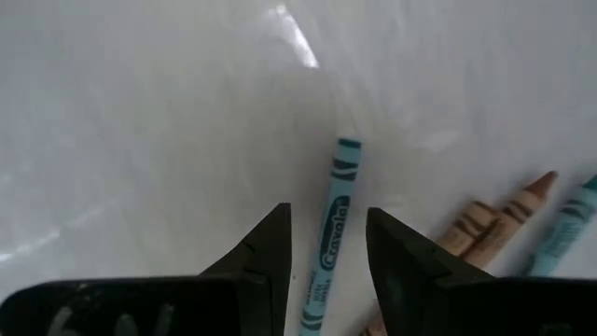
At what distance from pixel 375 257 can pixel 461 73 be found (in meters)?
0.08

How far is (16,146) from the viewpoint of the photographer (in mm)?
108

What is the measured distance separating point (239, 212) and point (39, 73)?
8.6cm

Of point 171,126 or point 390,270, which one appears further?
point 171,126

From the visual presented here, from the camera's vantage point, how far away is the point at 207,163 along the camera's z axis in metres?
0.11

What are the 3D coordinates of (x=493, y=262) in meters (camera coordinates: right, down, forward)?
(0.080, 0.039, 0.125)

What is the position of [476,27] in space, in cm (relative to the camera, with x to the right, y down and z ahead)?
(6.5, -5.4, 11.2)

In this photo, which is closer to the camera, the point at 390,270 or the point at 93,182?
the point at 390,270

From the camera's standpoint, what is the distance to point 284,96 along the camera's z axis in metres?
0.11

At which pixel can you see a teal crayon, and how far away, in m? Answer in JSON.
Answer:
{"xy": [333, 224], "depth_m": 0.115}

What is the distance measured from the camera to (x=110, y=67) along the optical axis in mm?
106

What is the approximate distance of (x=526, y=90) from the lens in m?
0.12

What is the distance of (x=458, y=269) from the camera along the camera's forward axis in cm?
6.2

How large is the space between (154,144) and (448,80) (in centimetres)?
11.4

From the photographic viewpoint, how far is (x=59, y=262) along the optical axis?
4.54 inches

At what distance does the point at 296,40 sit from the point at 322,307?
104mm

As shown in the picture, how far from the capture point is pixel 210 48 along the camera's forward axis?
0.353ft
